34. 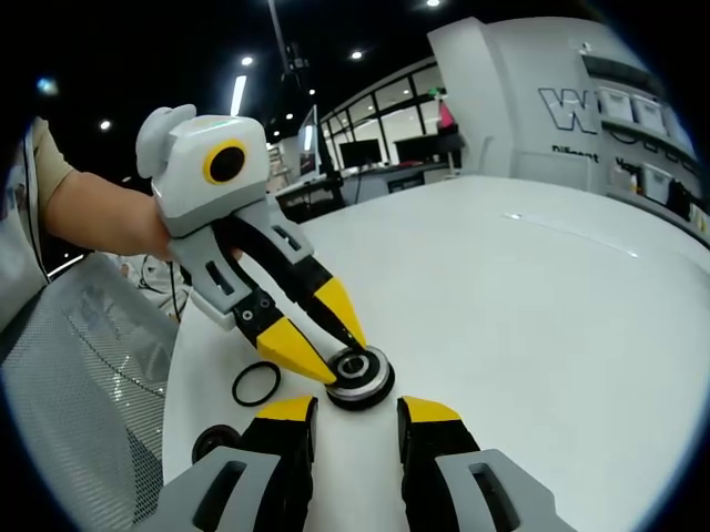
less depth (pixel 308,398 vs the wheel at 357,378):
pixel 308,398
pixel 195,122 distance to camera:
9 cm
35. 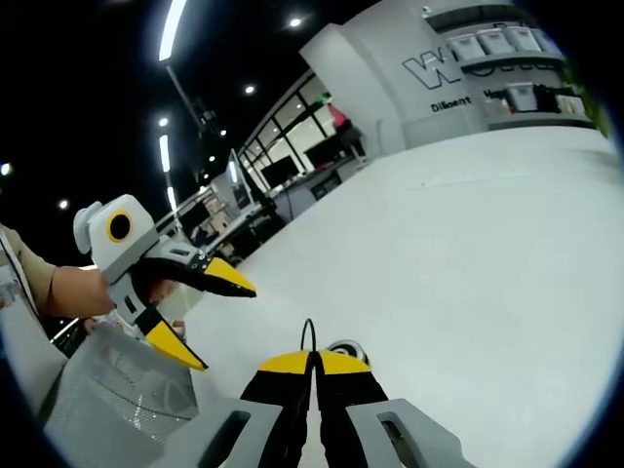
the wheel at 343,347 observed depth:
16 cm
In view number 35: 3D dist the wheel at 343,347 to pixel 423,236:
20 cm
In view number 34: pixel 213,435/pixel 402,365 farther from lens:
pixel 402,365
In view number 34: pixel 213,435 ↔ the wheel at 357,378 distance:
10 cm
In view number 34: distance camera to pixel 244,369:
17 cm
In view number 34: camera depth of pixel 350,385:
12 cm
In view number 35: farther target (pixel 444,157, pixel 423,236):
pixel 444,157
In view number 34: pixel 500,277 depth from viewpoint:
21 cm
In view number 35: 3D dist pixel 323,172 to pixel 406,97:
129 cm
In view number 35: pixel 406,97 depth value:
159 cm
